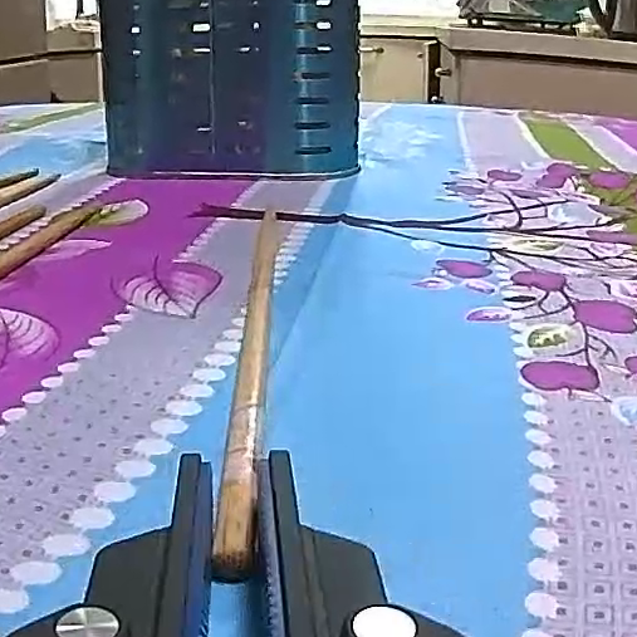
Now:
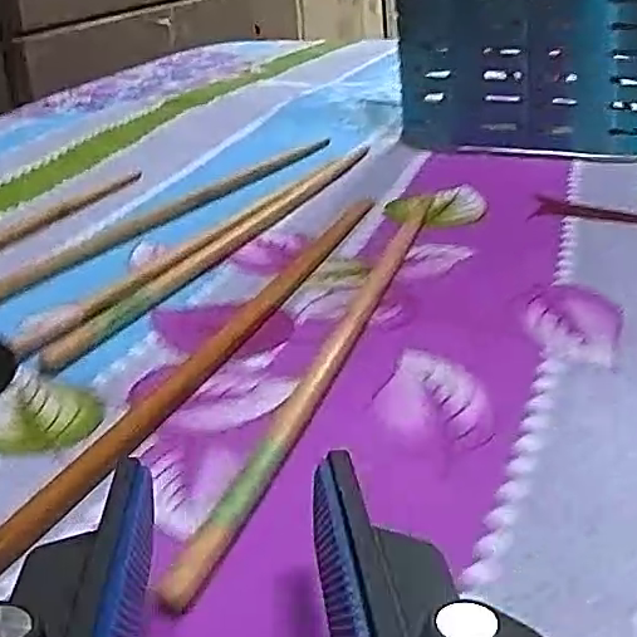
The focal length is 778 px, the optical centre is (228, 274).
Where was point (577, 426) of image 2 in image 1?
[124, 356]
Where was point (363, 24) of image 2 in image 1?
hidden
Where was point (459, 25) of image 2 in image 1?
[152, 58]
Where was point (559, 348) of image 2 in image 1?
[144, 305]
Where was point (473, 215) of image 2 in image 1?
[131, 218]
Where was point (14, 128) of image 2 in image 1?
out of view
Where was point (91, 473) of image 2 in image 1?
out of view
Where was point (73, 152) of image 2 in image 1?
out of view
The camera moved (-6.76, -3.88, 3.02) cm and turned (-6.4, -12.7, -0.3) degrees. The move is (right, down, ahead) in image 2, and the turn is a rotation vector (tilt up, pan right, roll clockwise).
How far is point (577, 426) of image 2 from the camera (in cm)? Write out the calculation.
Match in image 1: (124, 356)
Lens distortion: too large to triangulate
Depth ~ 17.3 cm
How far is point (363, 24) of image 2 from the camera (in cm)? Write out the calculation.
Match in image 1: hidden, so can't triangulate
Depth ~ 209.2 cm
